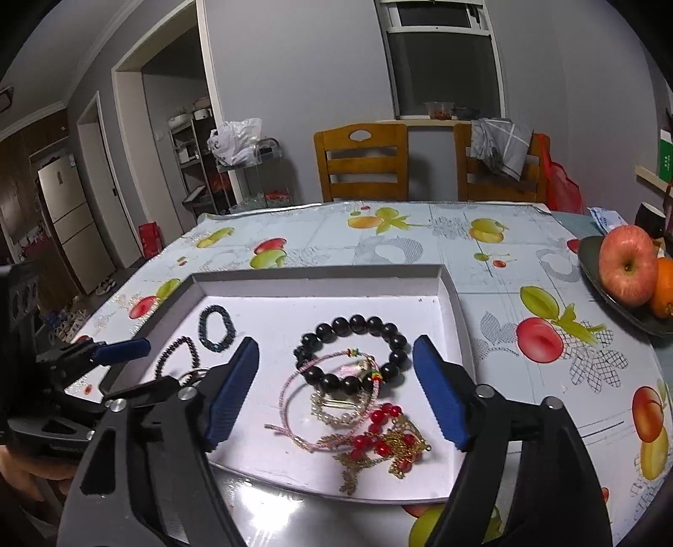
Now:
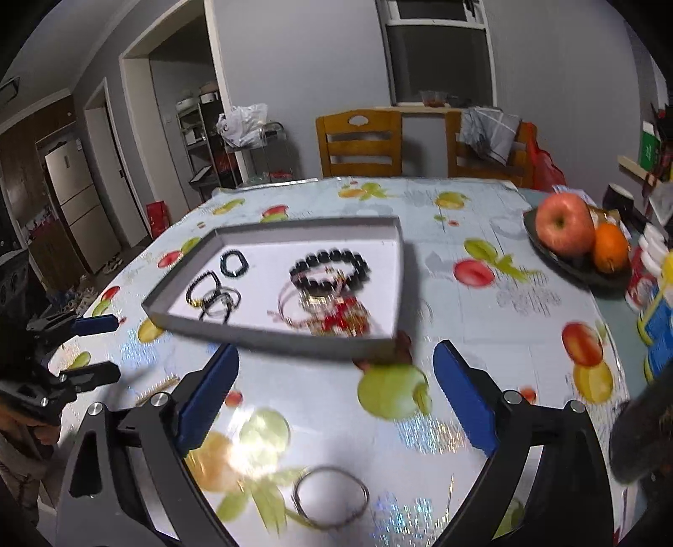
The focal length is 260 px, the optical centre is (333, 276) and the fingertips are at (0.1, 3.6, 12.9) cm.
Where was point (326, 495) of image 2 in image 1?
out of view
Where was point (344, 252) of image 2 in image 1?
[370, 319]
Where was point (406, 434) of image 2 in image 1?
out of view
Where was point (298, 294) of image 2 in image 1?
[310, 392]
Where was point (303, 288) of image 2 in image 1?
[316, 384]
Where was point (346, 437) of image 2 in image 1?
out of view
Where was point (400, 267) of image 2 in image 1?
[454, 343]
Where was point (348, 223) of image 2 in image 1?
[372, 274]
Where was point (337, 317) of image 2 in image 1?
[372, 436]
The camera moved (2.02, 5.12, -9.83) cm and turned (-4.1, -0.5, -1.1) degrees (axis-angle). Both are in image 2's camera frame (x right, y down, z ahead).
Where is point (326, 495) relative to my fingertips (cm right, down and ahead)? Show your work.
Same point in image 1: out of view, so can't triangulate
Depth by eye ≈ 12.2 cm
Right of the camera ≈ -0.5 cm
Down from the camera ≈ 14.1 cm
From the fingertips = (right, down, depth) - fingertips = (-0.5, 14.1, 12.2) - (0.1, 3.6, 12.9) = (-0.6, 10.5, -0.7) cm
If I closed now, would that point be between the fingertips? no
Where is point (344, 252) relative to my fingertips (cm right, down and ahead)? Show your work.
Same point in image 1: (370, 319)
Lens distortion: small
With the camera's turn undone = (370, 319) rotated by (4.1, 0.5, 1.1) degrees = (371, 301)
Shift in y = 301 - 252 = 49 px
Pixels from centre = 301 - 276 = 25 px
Depth = (focal length · move down - pixels from centre · move ahead) / shift = (260 · 5.12 - 25 · (-9.83)) / 49 = (1331.2 - (-245.75)) / 49 = 1576.95 / 49 = 32.2 cm
Right of the camera = (x - centre x) · depth / focal length = (344 - 333) · 32.2 / 260 = 1.4 cm
Down from the camera = (y - centre y) · depth / focal length = (252 - 276) · 32.2 / 260 = -3.0 cm
From the fingertips = (right, down, depth) - fingertips = (1.4, -3.0, 32.2) - (0.1, 3.6, 12.9) = (1.3, -6.6, 19.3) cm
If I closed now, would that point be between the fingertips? no
